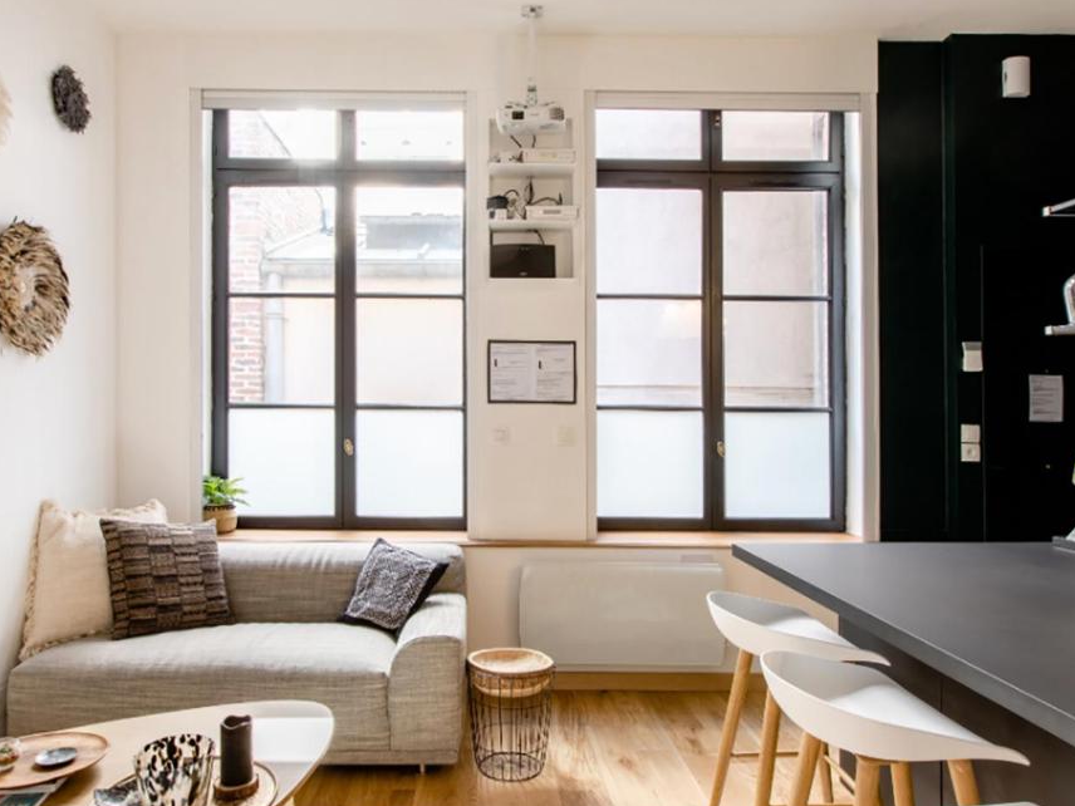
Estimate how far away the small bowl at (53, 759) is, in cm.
182.0
